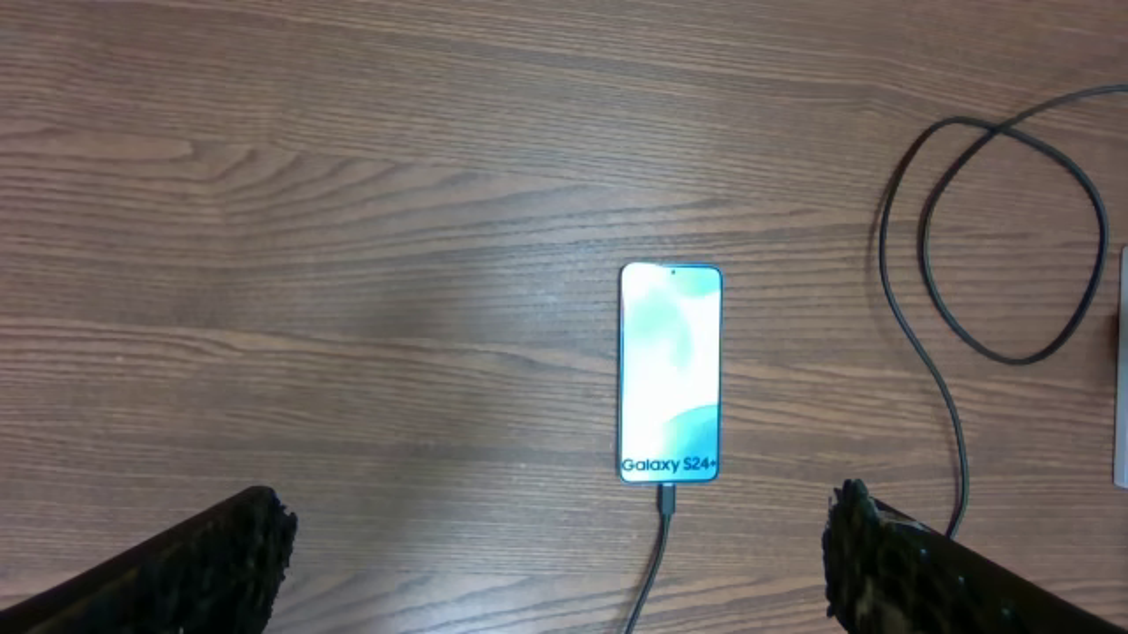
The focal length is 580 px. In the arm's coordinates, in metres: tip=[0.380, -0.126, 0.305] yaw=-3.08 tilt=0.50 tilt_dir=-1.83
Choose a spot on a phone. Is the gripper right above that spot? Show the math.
Phone: pixel (667, 291)
Going straight down, the gripper lands at: (488, 372)
Offset right in the image ≈ 0.127 m
Offset up in the image ≈ 0.058 m
Image right, in the arm's axes = (cos(yaw), sin(yaw)) = (cos(-3.08), sin(-3.08)) = (-0.998, -0.062)
Image up, in the arm's axes = (-sin(yaw), cos(yaw)) = (0.062, -0.998)
Move = offset right × image right + offset up × image up = 0.127 × (-0.998, -0.062) + 0.058 × (0.062, -0.998) = (-0.123, -0.066) m
New position = tip + move = (0.380, -0.126) + (-0.123, -0.066) = (0.257, -0.192) m
Distance to move = √((-0.123)² + (-0.066)²) = 0.140 m
Lined up (within 0.02 m)? 0.140 ≥ 0.02, so no
